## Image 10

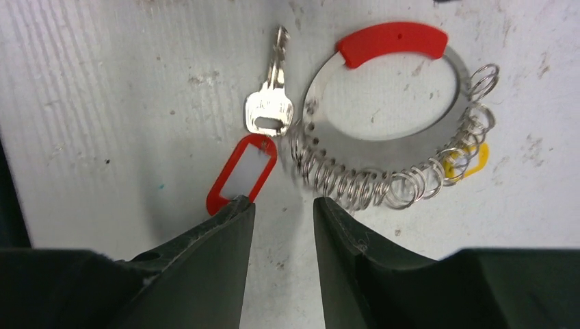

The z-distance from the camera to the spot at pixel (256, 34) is fourteen centimetres.
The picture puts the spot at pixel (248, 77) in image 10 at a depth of fourteen centimetres.
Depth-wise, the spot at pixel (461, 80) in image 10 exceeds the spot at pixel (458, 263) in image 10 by seventeen centimetres.
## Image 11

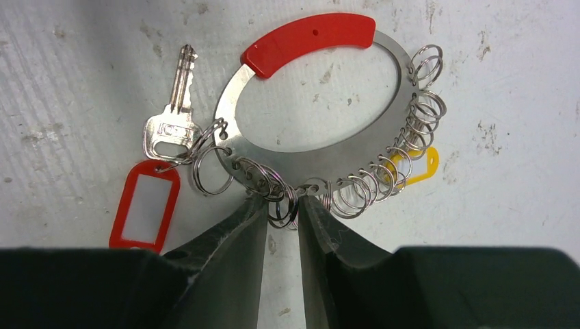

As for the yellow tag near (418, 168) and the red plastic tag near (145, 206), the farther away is the yellow tag.
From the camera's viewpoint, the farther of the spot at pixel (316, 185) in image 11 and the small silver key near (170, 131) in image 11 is the spot at pixel (316, 185) in image 11.
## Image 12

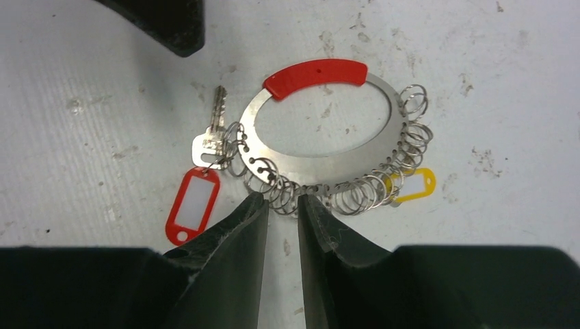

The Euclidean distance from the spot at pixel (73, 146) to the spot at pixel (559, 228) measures forty centimetres.
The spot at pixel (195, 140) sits eighteen centimetres from the camera.
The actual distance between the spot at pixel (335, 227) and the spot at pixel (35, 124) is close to seventeen centimetres.
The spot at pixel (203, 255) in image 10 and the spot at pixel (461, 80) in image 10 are twenty-one centimetres apart.
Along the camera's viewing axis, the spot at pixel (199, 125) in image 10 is fourteen centimetres out.
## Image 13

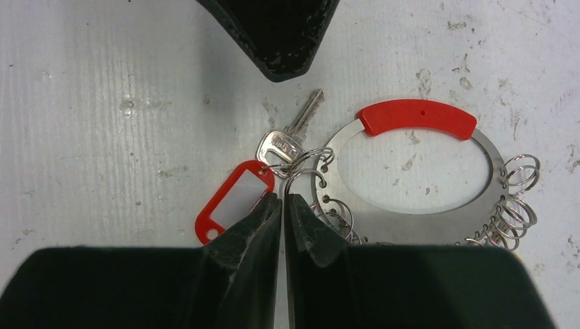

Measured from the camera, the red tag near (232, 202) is fifteen centimetres away.
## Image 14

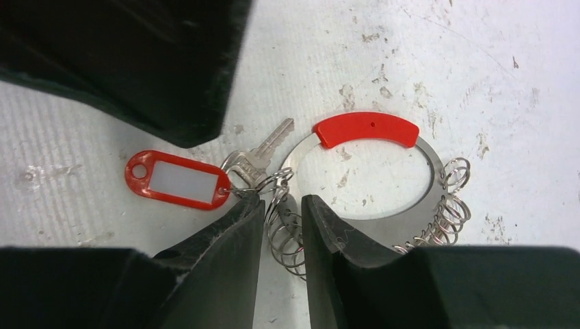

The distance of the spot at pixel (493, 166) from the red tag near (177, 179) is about twenty-four centimetres.
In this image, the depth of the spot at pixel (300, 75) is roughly eighteen centimetres.
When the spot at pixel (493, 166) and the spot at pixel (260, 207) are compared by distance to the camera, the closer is the spot at pixel (260, 207).
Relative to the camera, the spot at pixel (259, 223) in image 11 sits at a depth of thirteen centimetres.
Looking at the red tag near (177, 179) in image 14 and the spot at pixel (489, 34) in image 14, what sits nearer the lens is the red tag near (177, 179) in image 14.
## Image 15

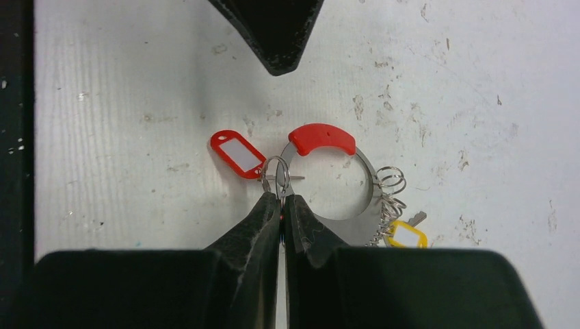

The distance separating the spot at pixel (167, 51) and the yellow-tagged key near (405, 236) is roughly twenty-four centimetres.
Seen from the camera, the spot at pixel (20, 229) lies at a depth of sixteen centimetres.
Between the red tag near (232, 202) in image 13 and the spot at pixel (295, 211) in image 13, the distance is four centimetres.
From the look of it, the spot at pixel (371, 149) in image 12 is twenty-two centimetres from the camera.
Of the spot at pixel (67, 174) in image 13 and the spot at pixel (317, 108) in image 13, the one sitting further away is the spot at pixel (317, 108) in image 13.
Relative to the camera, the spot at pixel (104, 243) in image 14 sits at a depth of thirteen centimetres.
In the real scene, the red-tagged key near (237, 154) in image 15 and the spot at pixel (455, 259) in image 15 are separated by eighteen centimetres, point to point.
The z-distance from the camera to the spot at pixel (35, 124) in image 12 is sixteen centimetres.
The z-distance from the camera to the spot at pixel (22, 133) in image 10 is eleven centimetres.
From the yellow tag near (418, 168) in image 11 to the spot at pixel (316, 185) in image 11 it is eight centimetres.
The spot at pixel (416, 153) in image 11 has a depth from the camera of nineteen centimetres.
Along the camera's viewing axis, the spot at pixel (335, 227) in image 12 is ten centimetres out.
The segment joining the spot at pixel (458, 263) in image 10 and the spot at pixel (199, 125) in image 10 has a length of twelve centimetres.
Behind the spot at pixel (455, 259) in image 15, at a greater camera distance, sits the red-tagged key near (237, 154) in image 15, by seventeen centimetres.
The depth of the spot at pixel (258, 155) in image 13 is fifteen centimetres.
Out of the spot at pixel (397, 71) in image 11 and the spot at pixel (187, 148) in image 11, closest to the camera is the spot at pixel (187, 148) in image 11.
